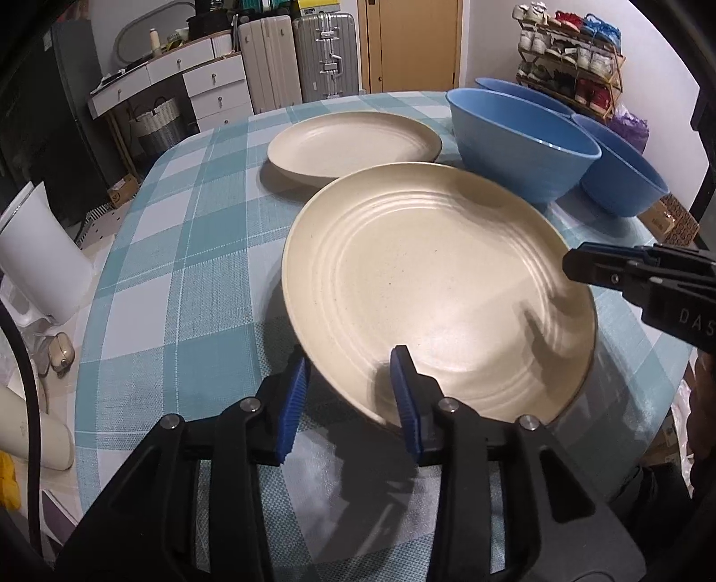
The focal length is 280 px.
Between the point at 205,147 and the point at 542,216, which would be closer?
the point at 542,216

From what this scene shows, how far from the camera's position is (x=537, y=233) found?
196 mm

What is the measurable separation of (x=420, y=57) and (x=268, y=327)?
10.180 ft

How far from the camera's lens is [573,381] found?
117mm

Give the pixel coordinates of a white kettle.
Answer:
(36, 258)

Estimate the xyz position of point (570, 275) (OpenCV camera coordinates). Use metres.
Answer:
(0.151, -0.003, 0.143)

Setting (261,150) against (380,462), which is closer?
(380,462)

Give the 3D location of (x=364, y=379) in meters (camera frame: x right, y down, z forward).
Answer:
(0.007, 0.054, 0.140)

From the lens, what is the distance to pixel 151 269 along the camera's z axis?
24.8 centimetres

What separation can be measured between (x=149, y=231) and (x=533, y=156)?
1.479ft

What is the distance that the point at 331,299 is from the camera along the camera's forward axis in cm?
17.1

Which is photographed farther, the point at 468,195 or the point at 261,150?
the point at 261,150

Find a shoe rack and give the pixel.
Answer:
[568, 49]

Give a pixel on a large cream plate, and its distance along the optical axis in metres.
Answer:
(428,286), 0.194 metres

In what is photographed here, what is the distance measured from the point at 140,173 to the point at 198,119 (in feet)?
2.39

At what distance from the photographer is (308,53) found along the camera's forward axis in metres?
1.37

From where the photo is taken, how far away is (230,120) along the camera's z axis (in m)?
1.58

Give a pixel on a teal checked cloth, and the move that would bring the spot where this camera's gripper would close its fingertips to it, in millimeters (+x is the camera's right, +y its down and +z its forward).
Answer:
[178, 268], offset (-178, -46, 114)

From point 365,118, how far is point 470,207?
0.28 metres

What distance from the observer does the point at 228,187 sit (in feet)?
1.09

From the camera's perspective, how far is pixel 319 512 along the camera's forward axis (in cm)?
11.7
